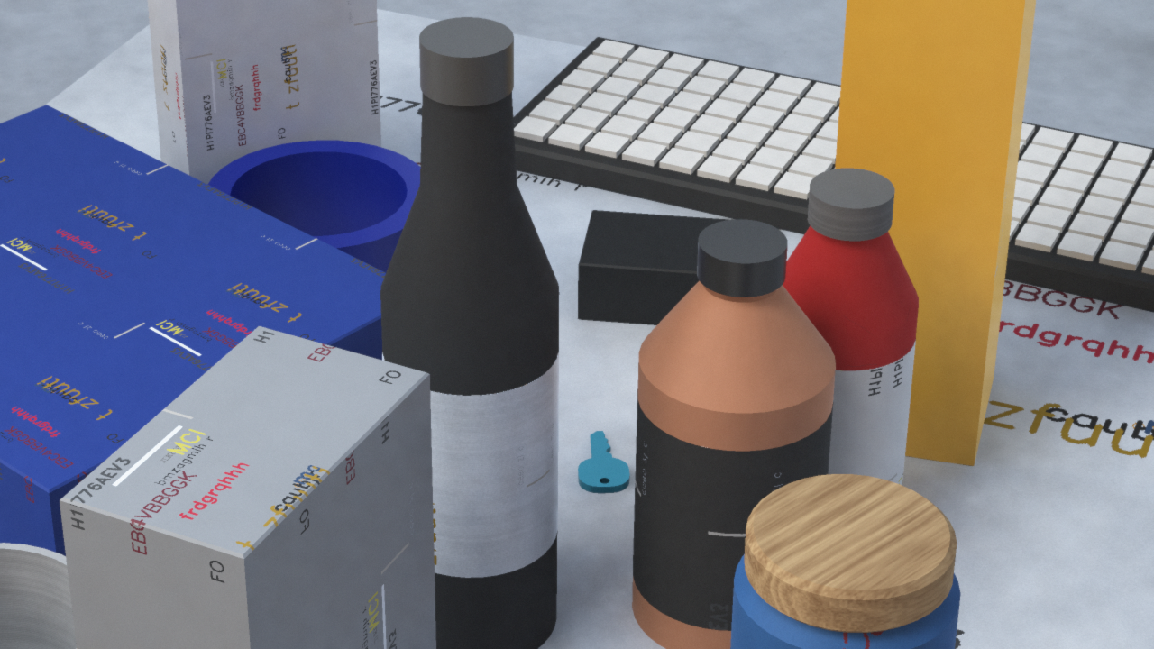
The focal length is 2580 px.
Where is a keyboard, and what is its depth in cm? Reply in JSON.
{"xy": [789, 139], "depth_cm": 122.4}
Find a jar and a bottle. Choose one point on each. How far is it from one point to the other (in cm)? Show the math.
Jar: at (846, 569), depth ≈ 72.0 cm
Bottle: at (480, 347), depth ≈ 84.3 cm
Offset in the image plane ≈ 12.3 cm
Depth offset = 84.3 - 72.0 = 12.3 cm
Distance = √(offset in the image plane² + depth offset²) = √(12.3² + 12.3²) = 17.4 cm
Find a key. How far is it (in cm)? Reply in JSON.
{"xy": [602, 468], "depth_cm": 101.4}
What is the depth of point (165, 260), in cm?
99.5
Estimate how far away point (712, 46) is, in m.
3.255
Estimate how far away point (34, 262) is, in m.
0.992
